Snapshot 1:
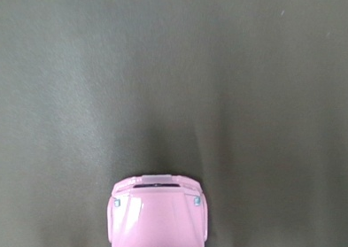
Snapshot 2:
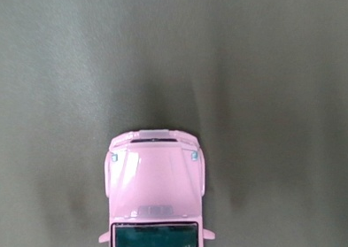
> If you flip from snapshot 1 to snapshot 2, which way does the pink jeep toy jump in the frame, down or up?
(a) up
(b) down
(a) up
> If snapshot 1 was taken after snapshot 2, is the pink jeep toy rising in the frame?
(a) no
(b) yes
(a) no
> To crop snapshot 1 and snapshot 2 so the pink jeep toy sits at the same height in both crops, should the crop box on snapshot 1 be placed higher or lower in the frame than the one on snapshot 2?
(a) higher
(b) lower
(b) lower
